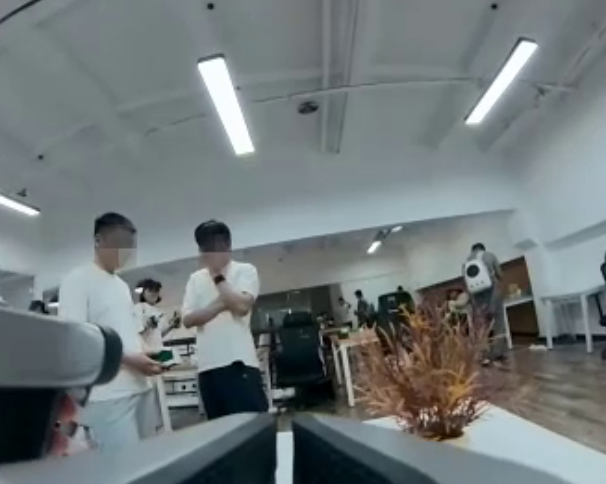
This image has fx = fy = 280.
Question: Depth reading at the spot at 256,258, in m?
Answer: 5.19 metres

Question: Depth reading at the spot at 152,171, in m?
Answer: 4.08 metres

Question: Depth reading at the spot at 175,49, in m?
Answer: 2.35 metres

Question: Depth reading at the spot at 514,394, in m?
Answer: 2.41 metres

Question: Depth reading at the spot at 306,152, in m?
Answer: 4.19 metres

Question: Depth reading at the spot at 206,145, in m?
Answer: 3.88 metres

